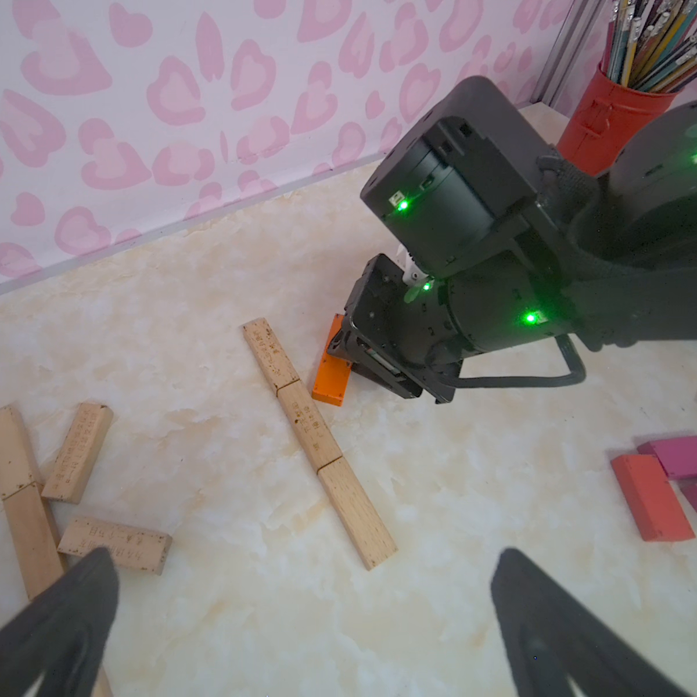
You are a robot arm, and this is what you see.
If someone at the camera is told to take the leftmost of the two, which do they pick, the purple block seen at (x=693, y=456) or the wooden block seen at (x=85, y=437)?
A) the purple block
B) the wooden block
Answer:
B
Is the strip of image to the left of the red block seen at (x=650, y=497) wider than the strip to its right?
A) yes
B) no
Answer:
A
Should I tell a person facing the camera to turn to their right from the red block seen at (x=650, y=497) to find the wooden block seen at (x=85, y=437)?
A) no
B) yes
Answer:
B
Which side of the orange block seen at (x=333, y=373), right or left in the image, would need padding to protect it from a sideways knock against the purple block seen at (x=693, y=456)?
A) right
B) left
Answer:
A
